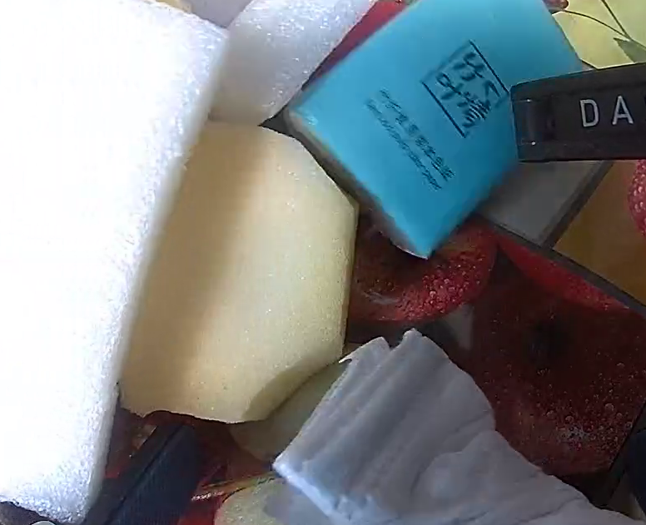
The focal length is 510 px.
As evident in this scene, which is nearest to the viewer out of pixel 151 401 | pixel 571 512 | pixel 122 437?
pixel 571 512

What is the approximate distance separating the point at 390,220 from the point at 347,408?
50 millimetres

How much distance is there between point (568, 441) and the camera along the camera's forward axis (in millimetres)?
102

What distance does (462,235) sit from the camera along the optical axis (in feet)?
0.469

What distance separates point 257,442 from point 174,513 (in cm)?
2.7

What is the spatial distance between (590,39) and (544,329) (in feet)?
0.519

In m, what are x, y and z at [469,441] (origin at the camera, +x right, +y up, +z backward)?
(0.025, -0.032, -0.084)

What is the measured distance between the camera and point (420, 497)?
0.254ft

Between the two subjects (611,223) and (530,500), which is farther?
(611,223)

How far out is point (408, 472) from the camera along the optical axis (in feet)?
0.263

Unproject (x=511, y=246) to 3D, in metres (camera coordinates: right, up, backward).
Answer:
(0.053, 0.005, -0.138)

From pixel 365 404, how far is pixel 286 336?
2.9 cm

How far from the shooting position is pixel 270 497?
100 millimetres

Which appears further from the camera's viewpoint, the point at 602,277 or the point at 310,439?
the point at 602,277

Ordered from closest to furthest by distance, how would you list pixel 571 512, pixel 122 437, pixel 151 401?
pixel 571 512 < pixel 151 401 < pixel 122 437

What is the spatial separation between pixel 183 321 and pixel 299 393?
0.031 meters

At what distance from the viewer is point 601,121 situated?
91 millimetres

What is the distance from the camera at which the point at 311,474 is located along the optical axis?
0.081 meters

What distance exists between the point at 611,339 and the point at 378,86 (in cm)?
8.6

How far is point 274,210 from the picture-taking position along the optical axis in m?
0.106

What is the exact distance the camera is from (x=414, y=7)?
0.361 ft

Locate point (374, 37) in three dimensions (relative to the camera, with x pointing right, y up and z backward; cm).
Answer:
(1.0, 5.2, -11.0)

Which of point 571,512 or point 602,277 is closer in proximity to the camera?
point 571,512
